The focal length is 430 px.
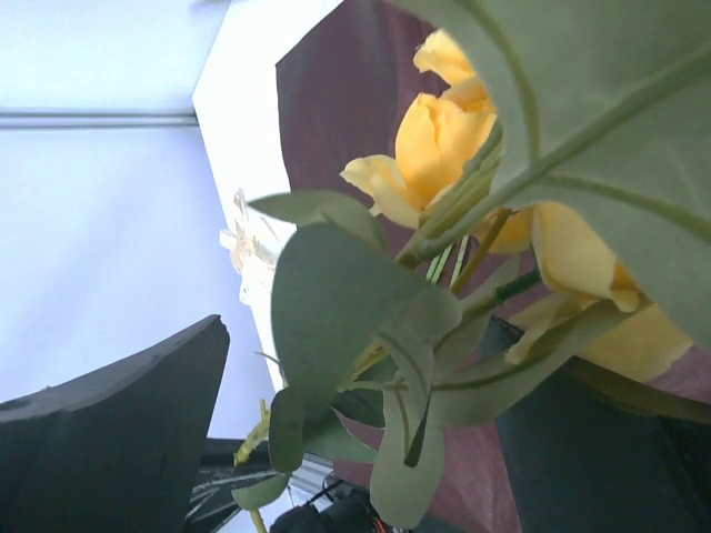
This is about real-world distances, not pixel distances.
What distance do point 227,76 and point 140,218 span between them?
32.4 cm

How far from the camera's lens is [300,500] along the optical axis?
30.60 inches

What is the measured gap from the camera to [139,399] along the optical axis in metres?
0.088

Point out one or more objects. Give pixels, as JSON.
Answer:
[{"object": "leaves", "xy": [333, 288]}]

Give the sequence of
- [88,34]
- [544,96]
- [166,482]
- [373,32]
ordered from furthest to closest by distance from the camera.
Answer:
[88,34] > [373,32] > [166,482] > [544,96]

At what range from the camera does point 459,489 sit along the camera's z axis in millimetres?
434

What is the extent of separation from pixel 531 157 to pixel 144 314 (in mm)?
852

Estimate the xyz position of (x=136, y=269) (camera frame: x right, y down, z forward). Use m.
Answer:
(-0.416, -0.006, 0.812)

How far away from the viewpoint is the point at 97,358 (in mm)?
753

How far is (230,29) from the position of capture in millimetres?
667

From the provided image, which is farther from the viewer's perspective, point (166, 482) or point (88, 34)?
point (88, 34)

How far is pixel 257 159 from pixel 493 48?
2.167 ft

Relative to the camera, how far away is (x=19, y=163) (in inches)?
30.11

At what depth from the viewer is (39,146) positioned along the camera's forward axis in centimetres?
78.6

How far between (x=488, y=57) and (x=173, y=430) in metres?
0.103

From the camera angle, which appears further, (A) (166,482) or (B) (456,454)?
(B) (456,454)

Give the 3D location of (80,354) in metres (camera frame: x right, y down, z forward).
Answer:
(-0.478, 0.142, 0.742)

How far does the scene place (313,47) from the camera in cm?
50.2
